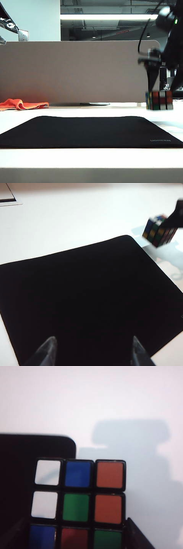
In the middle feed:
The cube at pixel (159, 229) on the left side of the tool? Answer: no
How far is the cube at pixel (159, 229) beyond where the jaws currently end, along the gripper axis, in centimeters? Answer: 36.1 cm
